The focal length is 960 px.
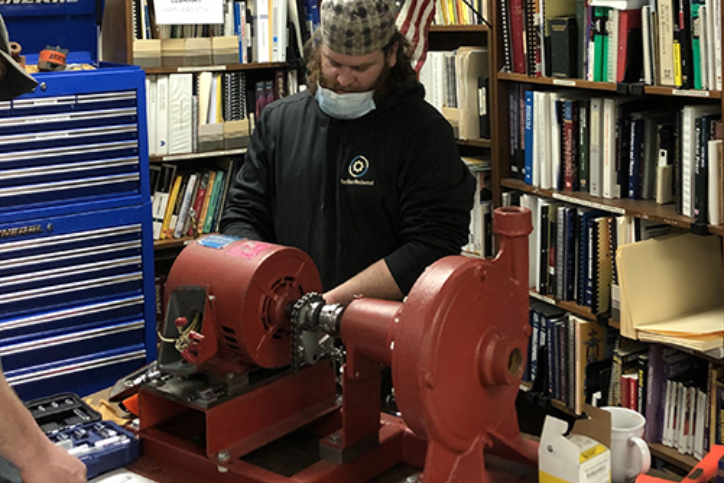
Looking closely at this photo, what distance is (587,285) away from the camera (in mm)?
3167

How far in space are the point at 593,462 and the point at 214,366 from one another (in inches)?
24.9

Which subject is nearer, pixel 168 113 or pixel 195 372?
pixel 195 372

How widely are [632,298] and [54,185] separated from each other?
182 cm

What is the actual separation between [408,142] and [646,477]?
100 centimetres

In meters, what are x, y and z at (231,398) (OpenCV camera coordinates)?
(-0.21, 0.25, 1.52)

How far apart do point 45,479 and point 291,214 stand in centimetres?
111

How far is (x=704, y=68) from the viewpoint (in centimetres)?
263

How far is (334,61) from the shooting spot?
2.20 meters

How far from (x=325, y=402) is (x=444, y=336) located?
1.58 ft

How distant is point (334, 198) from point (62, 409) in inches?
31.7

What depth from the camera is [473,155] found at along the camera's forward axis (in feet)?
12.9

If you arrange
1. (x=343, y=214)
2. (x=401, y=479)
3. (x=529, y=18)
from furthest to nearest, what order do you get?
(x=529, y=18)
(x=343, y=214)
(x=401, y=479)

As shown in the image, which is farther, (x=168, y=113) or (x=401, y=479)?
(x=168, y=113)

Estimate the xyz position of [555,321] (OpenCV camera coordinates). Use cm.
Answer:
(67, 28, 332)

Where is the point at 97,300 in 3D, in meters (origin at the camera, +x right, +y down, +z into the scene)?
(-0.87, 0.19, 3.15)

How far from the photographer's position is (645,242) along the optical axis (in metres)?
2.80

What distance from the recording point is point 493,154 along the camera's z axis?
3494 mm

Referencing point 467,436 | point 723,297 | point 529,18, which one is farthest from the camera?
point 529,18

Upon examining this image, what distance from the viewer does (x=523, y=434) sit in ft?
5.11

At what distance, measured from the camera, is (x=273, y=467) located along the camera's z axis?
157cm

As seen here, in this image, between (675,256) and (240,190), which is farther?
(675,256)

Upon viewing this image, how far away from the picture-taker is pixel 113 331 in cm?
318
